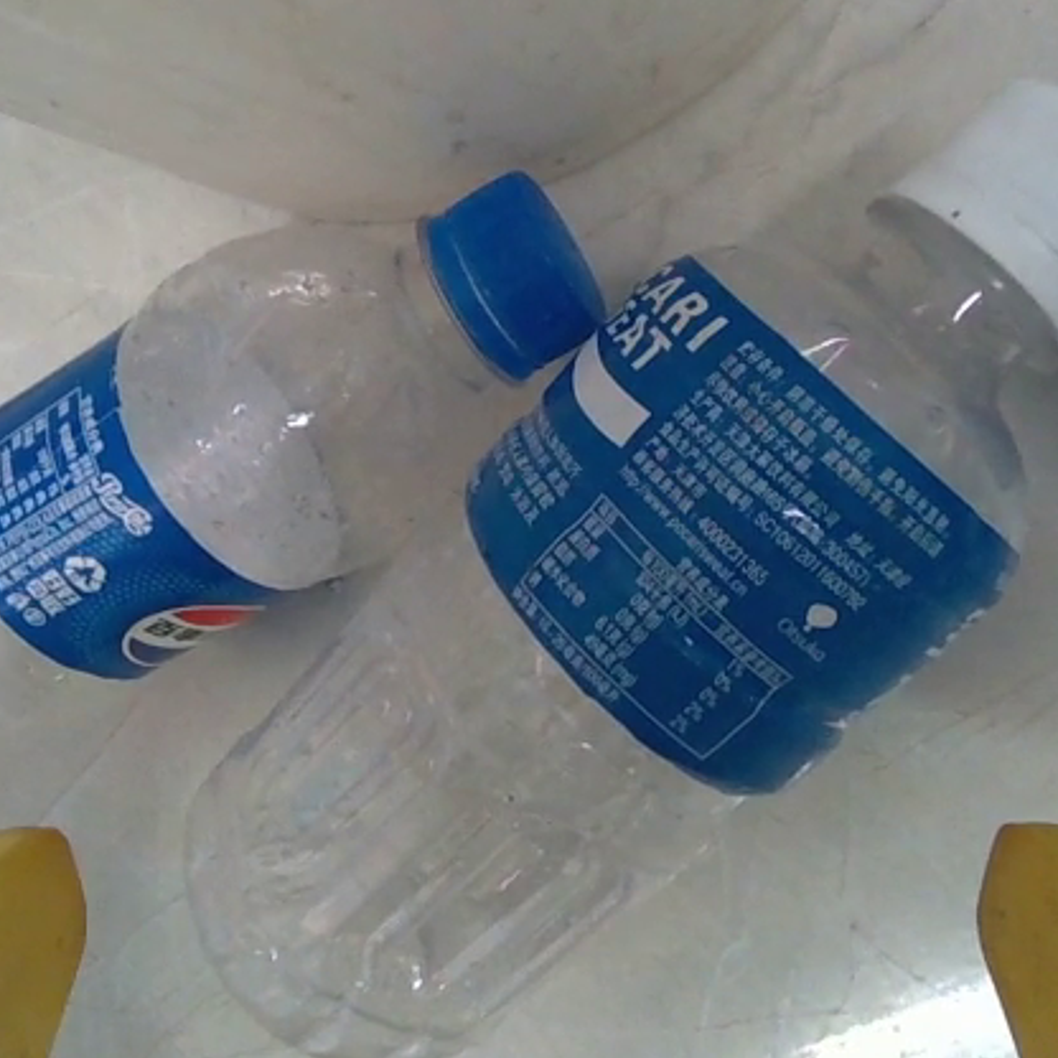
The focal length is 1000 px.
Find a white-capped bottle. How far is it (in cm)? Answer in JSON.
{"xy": [687, 606], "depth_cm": 11.4}
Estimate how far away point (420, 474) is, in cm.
18.3
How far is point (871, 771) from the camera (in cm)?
16.2
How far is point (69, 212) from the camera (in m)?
0.245
